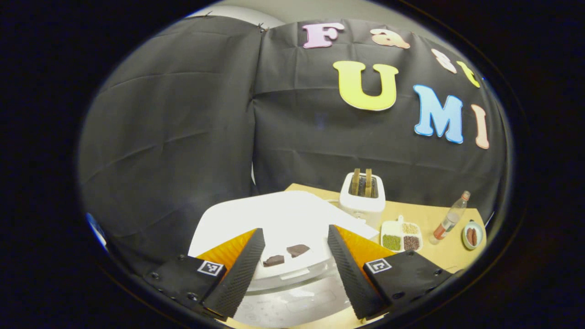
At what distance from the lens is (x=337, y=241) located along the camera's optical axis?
0.368 feet

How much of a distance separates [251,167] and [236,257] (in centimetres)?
90.4

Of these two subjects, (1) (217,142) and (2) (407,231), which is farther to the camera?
(1) (217,142)

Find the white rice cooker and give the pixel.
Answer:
(283,214)

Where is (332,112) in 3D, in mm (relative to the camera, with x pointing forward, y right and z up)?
(660, 194, 300)

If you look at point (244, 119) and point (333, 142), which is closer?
point (333, 142)

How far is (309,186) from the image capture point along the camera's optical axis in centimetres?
84.4

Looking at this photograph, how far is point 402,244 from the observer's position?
302mm

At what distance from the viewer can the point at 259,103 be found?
82.2 centimetres

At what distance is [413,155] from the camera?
532 mm

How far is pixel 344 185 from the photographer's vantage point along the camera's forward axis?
448mm

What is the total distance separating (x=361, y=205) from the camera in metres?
0.341

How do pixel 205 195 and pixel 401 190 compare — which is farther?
pixel 205 195

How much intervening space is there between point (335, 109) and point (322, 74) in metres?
0.236

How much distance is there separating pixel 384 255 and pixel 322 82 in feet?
2.605

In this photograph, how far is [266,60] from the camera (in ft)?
2.349

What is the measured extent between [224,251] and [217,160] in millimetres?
758

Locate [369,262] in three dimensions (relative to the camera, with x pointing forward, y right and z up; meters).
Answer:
(0.068, 0.052, -0.074)
